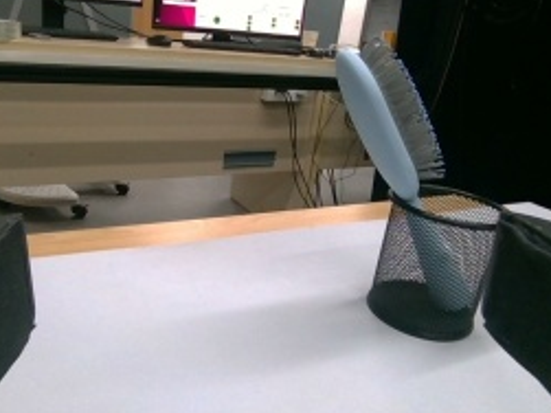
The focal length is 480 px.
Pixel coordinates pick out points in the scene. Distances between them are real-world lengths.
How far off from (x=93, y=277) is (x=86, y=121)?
43.69 inches

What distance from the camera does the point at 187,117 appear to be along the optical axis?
1532 millimetres

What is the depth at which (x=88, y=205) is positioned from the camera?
2.05m

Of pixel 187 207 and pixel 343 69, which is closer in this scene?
pixel 343 69

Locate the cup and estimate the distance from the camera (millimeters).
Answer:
(433, 264), 366 millimeters

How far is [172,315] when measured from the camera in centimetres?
35.8

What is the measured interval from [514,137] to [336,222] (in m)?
1.21

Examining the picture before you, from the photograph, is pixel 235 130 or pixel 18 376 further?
pixel 235 130

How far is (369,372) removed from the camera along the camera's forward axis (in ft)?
1.10

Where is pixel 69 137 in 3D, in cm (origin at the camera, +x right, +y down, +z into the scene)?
(-62.1, -20.8, 135.8)

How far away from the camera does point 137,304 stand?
1.187 ft

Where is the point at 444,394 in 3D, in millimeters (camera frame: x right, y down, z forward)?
(107, 122, 327)

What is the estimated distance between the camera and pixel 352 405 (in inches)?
11.86

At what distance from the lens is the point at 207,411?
275 mm

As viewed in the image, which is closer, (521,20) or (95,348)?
(95,348)

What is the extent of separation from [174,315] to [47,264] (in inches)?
5.18

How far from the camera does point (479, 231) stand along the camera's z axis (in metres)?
0.35

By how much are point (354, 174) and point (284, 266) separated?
1.63 m
